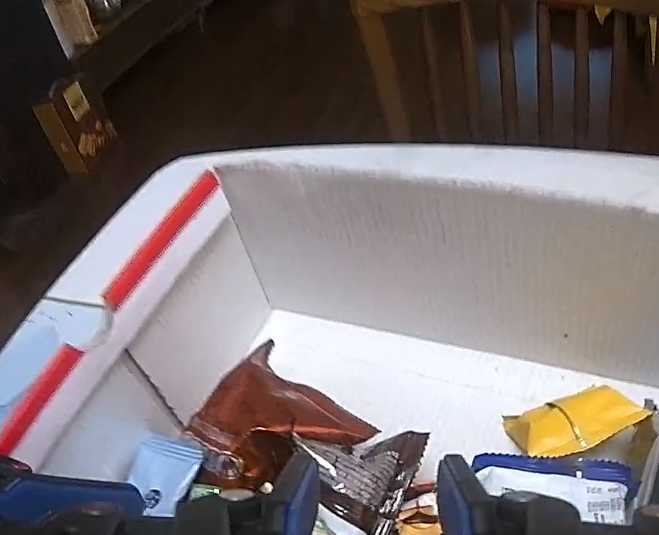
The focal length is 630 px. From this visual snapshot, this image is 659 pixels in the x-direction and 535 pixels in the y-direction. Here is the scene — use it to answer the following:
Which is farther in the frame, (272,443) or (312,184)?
(312,184)

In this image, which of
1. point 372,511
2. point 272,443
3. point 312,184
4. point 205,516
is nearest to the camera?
point 205,516

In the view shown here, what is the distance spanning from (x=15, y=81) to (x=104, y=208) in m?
0.62

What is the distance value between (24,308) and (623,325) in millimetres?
1822

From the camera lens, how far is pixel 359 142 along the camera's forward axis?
75.62 inches

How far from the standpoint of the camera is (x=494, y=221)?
0.27 m

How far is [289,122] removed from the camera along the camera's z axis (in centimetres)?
211.9

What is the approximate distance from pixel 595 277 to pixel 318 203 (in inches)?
5.35

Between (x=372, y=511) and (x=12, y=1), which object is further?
(x=12, y=1)

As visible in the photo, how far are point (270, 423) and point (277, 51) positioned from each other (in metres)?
2.55

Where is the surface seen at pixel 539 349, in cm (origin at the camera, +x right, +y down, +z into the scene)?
(10.6, 4.1, 30.5)

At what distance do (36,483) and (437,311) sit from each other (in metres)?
0.21

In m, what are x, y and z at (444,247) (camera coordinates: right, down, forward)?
(0.053, -0.010, 0.290)

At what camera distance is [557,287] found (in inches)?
10.70

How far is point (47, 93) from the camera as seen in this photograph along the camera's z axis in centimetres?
210.5

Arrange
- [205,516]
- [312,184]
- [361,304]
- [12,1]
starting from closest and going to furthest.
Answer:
[205,516]
[312,184]
[361,304]
[12,1]

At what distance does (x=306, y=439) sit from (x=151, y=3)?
2835 mm

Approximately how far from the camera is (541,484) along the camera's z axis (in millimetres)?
216

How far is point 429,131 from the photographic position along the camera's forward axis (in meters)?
0.96

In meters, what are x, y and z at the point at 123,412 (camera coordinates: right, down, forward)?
(-0.100, 0.068, 0.287)

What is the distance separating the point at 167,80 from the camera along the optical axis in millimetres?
2681

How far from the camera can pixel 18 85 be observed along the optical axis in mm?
2019

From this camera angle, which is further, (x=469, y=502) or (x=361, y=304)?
(x=361, y=304)
